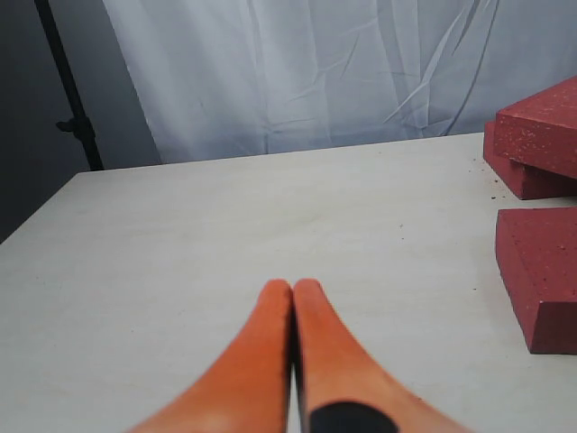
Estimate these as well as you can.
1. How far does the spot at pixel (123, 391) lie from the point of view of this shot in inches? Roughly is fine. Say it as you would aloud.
fourteen inches
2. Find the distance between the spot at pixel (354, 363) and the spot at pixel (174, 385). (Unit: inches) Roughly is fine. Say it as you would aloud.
twelve inches
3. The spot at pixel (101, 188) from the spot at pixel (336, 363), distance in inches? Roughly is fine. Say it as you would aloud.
twenty-seven inches
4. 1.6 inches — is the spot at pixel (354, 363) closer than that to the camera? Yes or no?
no
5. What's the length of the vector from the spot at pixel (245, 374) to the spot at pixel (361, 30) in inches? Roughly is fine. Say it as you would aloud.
twenty-five inches
